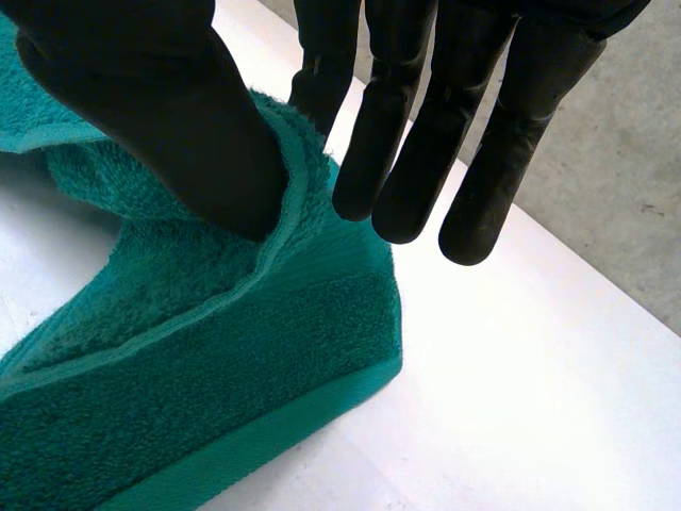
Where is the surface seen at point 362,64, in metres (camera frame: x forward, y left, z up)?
(0.685, -0.042, 0.308)

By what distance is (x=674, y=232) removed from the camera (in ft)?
1.83

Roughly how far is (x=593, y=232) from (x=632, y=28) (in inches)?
10.39

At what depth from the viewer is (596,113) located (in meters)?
0.56

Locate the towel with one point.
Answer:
(212, 361)

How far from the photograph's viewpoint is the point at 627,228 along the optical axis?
0.58m

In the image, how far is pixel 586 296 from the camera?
20.28 inches

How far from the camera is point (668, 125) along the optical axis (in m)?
0.52

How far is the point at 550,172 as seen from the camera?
60.5 centimetres

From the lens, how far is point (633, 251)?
1.924 feet

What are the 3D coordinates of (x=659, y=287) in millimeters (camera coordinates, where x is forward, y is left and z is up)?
(586, -455, -51)

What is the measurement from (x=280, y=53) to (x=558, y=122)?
1.311 ft

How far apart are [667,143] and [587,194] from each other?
10.6cm

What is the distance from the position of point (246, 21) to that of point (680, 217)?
2.154ft

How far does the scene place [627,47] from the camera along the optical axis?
518 mm
